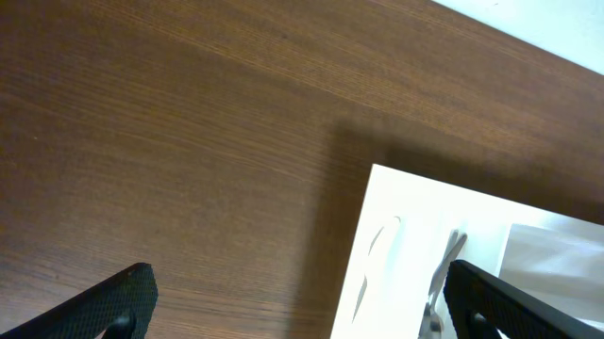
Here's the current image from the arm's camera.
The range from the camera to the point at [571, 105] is 41.6 centimetres.
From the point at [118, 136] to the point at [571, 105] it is 56.6 centimetres.
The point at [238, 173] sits 32.6 centimetres from the camera.
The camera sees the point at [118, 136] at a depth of 30.2 centimetres.
